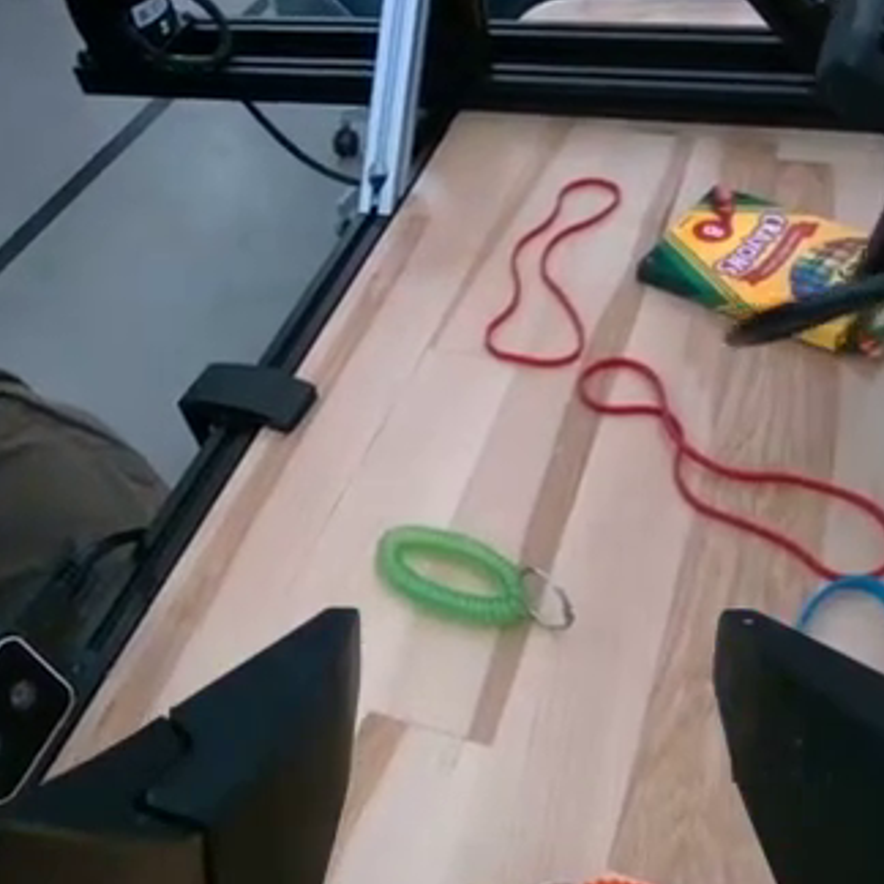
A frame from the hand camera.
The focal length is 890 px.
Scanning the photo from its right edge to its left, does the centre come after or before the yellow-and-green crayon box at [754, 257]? After
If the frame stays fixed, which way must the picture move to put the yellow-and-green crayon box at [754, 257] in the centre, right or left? Left
